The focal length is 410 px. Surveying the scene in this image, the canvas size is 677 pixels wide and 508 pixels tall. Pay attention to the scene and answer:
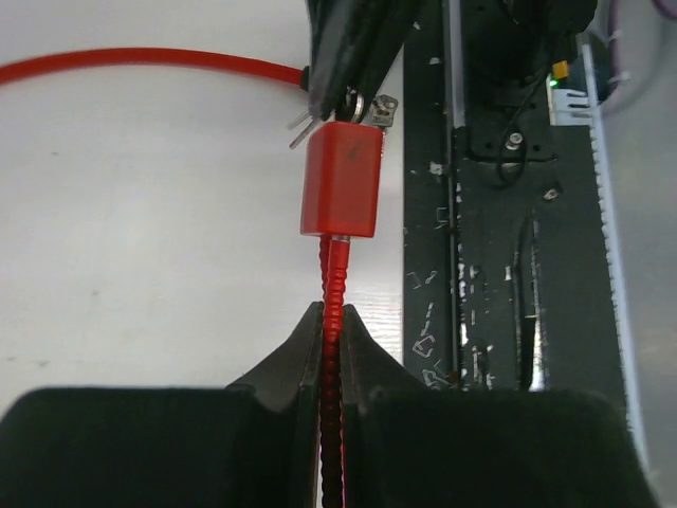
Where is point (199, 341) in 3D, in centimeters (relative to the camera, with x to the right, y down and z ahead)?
(-10.6, 6.1, 30.6)

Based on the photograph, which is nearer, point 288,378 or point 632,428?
point 288,378

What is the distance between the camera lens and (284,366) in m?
0.087

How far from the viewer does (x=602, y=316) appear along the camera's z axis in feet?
1.016

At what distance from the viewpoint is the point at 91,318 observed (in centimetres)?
30.9

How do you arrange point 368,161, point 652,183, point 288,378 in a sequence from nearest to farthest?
point 288,378
point 368,161
point 652,183

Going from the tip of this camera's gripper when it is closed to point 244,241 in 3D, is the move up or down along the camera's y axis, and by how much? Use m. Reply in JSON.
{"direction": "up", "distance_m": 0.033}

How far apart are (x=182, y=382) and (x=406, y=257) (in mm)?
197

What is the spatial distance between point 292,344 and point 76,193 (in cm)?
31.8

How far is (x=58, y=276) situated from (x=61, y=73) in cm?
18.6

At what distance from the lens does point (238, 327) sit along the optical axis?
30.9 cm

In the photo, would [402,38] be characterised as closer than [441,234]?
Yes

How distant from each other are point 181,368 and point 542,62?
1.231ft

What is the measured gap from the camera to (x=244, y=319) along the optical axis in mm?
310

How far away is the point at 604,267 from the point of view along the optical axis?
31.9 cm

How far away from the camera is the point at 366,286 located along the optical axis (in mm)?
318

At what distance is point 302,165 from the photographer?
13.46 inches

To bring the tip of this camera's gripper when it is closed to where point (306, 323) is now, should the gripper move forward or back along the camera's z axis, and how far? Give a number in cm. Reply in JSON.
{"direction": "back", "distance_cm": 3.0}

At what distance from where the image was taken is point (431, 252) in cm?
34.3

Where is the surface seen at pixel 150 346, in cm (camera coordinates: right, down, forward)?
(-14.2, 6.5, 30.4)

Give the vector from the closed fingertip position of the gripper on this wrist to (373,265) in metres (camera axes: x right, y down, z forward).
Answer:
(0.029, -0.014, 0.173)

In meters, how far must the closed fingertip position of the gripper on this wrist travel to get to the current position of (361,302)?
0.167

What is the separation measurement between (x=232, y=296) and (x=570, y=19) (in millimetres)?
307

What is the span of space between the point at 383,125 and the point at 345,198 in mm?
251

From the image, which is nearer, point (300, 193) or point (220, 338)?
point (220, 338)

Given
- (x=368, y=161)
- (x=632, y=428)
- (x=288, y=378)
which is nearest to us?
(x=288, y=378)

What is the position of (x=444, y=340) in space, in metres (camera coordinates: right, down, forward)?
(0.082, 0.064, 0.325)
